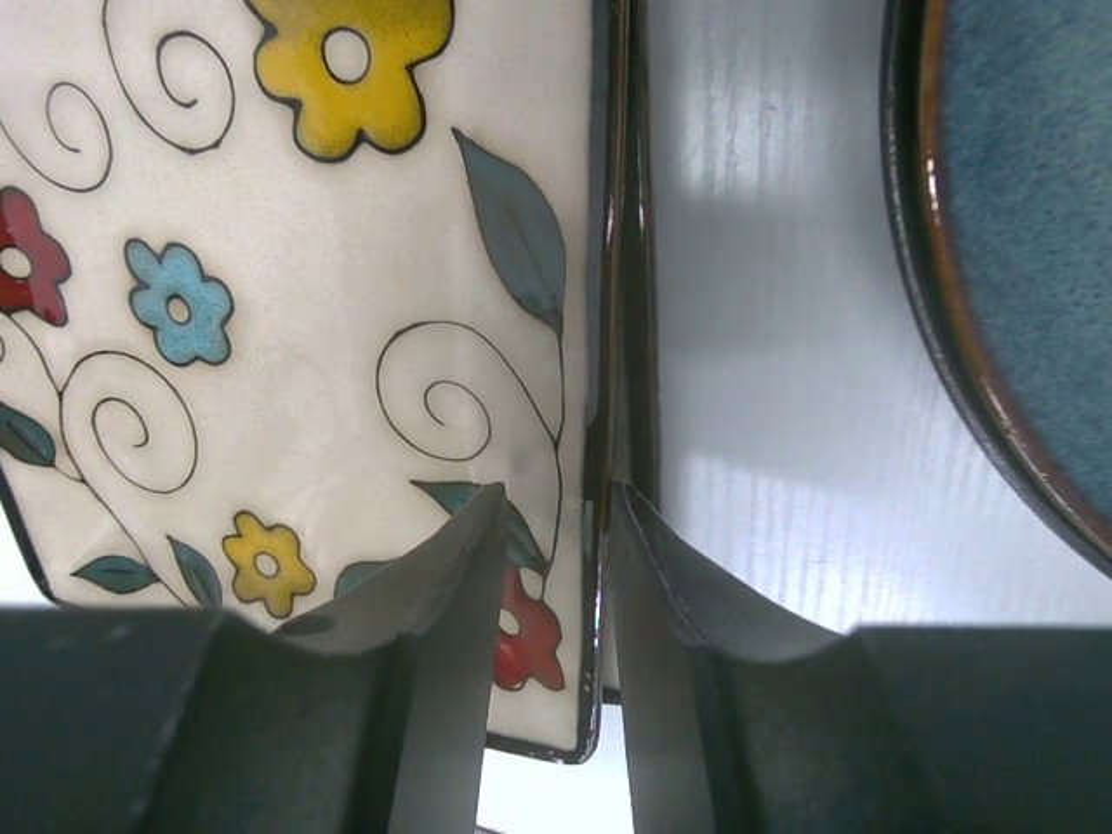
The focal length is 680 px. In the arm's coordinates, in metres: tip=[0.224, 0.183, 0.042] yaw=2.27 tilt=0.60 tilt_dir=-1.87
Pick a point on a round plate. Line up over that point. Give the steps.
Round plate: at (998, 105)
Going straight down, the gripper lands at: (571, 481)
Error right in the image ≈ 0.070 m
Error up in the image ≈ 0.078 m
Image right, in the arm's axes = (cos(yaw), sin(yaw)) = (cos(2.27), sin(2.27)) = (-0.644, 0.765)
Image up, in the arm's axes = (-sin(yaw), cos(yaw)) = (-0.765, -0.644)
Move = error right × image right + error up × image up = 0.070 × (-0.644, 0.765) + 0.078 × (-0.765, -0.644) = (-0.105, 0.003) m
New position = tip + move = (0.224, 0.183) + (-0.105, 0.003) = (0.119, 0.186) m
Distance to move = √((-0.105)² + 0.003²) = 0.105 m
Lined up already (within 0.02 m)? 0.105 ≥ 0.02, so no
